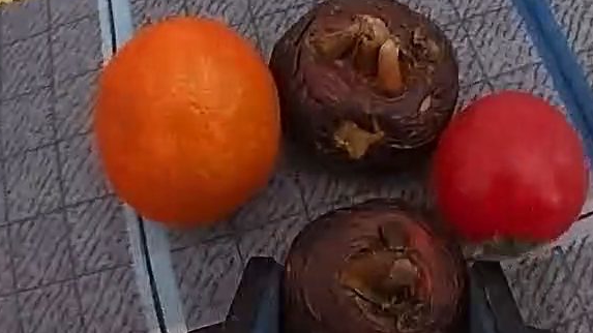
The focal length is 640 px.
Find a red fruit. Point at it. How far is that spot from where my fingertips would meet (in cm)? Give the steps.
Where the fingertips would meet: pixel (369, 276), depth ≈ 13.1 cm
Red fruit: pixel (508, 174), depth ≈ 11.0 cm
Ahead = object depth − fingertip depth = 11.0 − 13.1 = -2.1 cm
Right of the fingertips ≈ 2.5 cm
Down from the fingertips ≈ -2.4 cm
Distance = √(ahead² + right² + down²) = √((-2.1)² + 2.5² + (-2.4)²) = 4.1 cm
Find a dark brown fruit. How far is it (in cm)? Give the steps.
Pixel: (376, 285)
Edges: (283, 288), (463, 297)
Size in pixels = √((463 − 283)² + (297 − 288)²) = 180 px
Actual size ≈ 3.0 cm
Distance = focal length × actual size ÷ size in pixels = 640 × 3.0 ÷ 180 = 10.7 cm
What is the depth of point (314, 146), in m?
0.125
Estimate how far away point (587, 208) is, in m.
0.132
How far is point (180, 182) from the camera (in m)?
0.110
